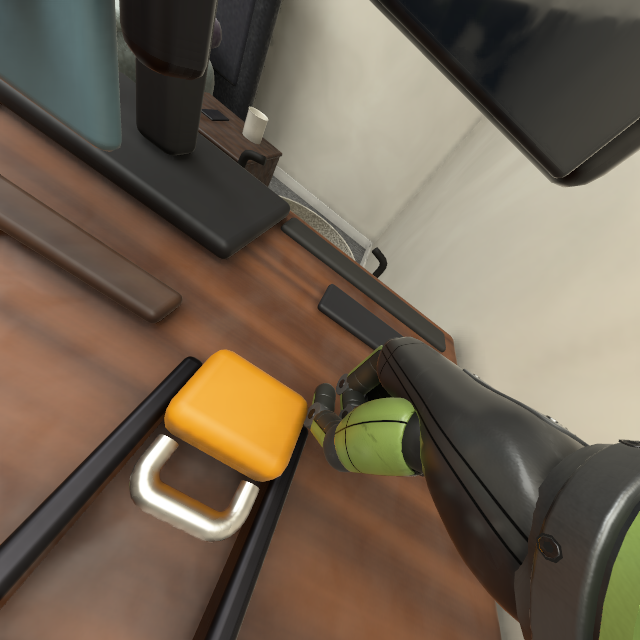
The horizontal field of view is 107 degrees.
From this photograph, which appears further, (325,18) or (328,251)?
(325,18)

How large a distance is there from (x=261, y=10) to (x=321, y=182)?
961 mm

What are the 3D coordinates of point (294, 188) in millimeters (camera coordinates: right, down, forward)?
(-228, -1177, 2109)

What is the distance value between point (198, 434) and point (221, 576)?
78 millimetres

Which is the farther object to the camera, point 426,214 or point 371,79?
point 371,79

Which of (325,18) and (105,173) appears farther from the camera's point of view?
(325,18)

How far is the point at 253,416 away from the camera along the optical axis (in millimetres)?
133

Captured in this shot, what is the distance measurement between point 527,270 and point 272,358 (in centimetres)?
48.7

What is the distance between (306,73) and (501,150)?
151.2 cm

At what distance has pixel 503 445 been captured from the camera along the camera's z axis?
60 mm

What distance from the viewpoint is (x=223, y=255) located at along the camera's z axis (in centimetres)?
25.8

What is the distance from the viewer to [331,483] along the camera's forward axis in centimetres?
19.5

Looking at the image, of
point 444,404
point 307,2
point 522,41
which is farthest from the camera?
point 307,2

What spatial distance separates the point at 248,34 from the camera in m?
1.30

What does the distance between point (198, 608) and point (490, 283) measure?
1.987ft

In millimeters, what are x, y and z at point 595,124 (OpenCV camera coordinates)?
(187, -133, 160)

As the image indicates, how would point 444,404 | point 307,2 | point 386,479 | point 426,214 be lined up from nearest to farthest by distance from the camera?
point 444,404 < point 386,479 < point 426,214 < point 307,2

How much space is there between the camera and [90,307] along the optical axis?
0.17 m

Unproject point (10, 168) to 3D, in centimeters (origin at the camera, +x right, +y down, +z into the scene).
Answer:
(-26.5, -12.9, 20.1)

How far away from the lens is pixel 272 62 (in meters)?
1.65

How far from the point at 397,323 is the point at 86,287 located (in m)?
0.38

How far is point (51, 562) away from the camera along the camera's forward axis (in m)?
0.11

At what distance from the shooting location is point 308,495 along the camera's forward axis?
182 millimetres
